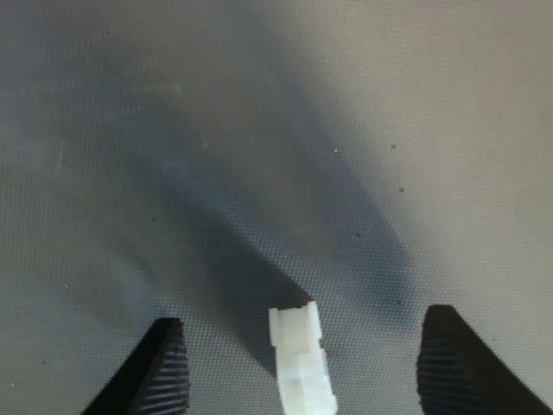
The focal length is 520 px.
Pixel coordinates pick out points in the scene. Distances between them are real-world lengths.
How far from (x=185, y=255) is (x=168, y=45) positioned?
0.05 m

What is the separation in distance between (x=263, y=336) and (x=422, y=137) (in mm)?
60

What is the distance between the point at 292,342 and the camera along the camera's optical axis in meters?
0.11

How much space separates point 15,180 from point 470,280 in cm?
10.4

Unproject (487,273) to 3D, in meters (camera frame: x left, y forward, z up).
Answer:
(-0.049, 0.123, -0.015)

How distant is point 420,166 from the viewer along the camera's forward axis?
112 millimetres

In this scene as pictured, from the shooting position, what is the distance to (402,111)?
0.11m

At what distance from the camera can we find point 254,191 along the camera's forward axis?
114mm

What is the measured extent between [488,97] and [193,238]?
6.9 centimetres

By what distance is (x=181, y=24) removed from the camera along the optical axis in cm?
10.1

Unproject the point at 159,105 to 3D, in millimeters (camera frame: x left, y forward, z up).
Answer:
(24, 106, 21)

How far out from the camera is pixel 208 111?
0.351 ft

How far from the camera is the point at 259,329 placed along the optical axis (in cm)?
12.8

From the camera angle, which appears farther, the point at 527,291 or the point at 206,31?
the point at 527,291

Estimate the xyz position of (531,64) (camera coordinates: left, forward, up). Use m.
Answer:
(-0.050, 0.105, 0.028)

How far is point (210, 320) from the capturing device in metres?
0.13

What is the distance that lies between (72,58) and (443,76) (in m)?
0.07

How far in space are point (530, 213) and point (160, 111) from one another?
3.28 inches

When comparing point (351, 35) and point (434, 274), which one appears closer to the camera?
point (351, 35)

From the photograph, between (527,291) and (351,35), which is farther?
(527,291)

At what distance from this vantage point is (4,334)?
0.13 m
